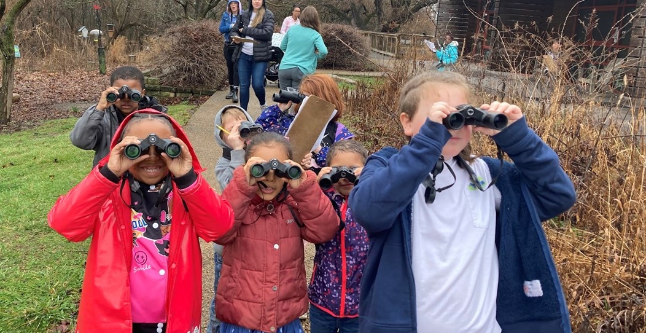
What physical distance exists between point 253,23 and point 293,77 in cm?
135

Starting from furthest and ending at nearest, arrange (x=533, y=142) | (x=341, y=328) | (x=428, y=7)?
(x=428, y=7)
(x=341, y=328)
(x=533, y=142)

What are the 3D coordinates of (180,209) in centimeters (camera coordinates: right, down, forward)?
(-60, 18, 217)

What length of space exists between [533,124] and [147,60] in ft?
49.4

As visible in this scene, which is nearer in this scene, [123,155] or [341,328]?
[123,155]

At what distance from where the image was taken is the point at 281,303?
7.36ft

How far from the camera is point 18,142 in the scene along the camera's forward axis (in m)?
8.43

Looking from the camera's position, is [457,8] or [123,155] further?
[457,8]

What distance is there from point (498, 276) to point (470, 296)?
139mm

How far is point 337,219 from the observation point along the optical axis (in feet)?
7.63

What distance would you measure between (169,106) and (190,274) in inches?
367

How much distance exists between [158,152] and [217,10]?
26624 millimetres

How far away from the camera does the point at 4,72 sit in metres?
9.77

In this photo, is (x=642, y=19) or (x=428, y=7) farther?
(x=428, y=7)

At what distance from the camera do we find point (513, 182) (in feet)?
5.69

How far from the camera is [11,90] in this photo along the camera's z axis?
1000 cm

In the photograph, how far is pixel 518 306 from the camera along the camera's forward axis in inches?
66.7

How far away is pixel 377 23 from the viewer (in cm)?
3075

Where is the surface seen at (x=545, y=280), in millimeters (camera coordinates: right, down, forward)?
(716, 366, 1656)

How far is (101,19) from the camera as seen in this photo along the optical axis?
26953 millimetres

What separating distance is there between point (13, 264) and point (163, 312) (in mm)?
2300

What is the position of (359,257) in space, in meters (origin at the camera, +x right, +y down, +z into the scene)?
(0.17, 0.43, 2.43)

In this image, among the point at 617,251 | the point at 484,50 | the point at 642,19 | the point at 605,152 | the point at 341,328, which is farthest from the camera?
the point at 484,50
